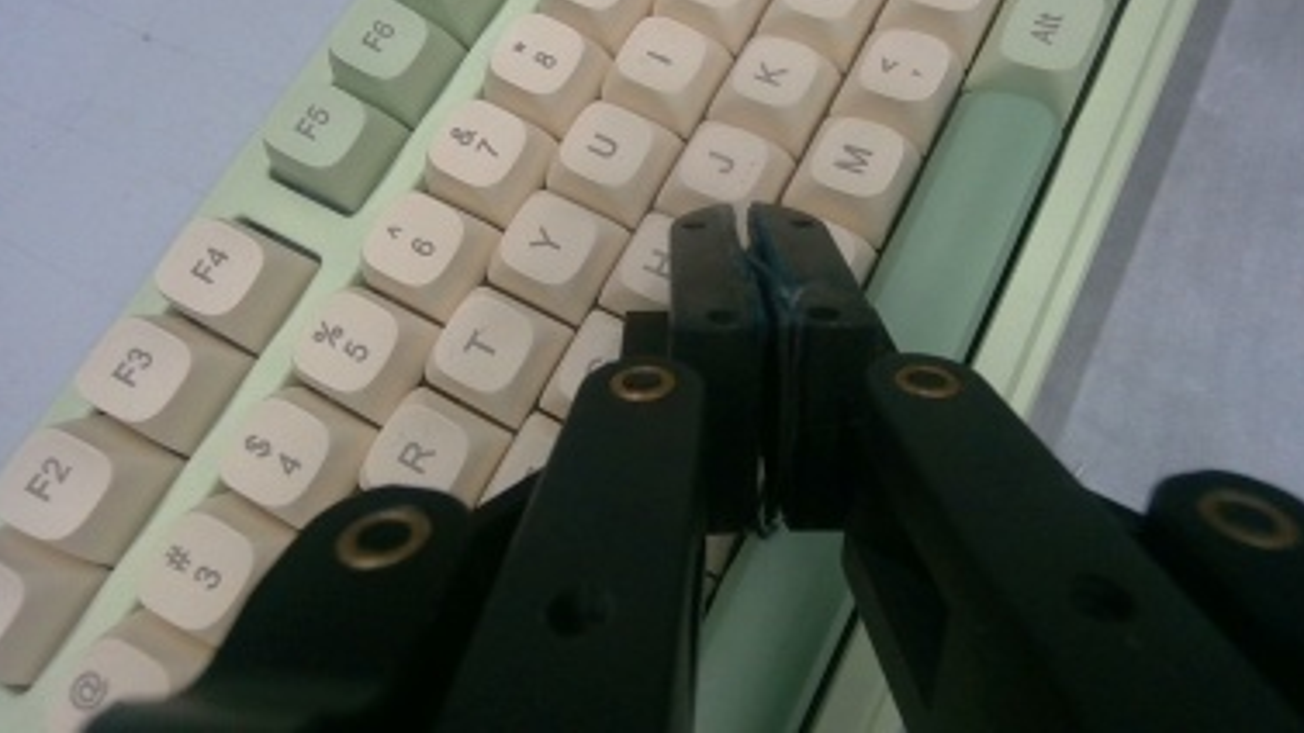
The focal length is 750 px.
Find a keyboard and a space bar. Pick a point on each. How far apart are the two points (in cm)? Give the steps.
Keyboard: pixel (485, 229), depth: about 12.2 cm
Space bar: pixel (946, 229), depth: about 11.4 cm
Gap across the image: about 7.2 cm
Depth gap = 12.2 - 11.4 = 0.8 cm
Distance = sqrt(gap across the image^2 + depth gap^2) = sqrt(7.2^2 + 0.8^2) = 7.2 cm
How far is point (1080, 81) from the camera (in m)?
0.124
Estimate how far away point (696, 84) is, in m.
0.127
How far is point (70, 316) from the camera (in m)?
0.166
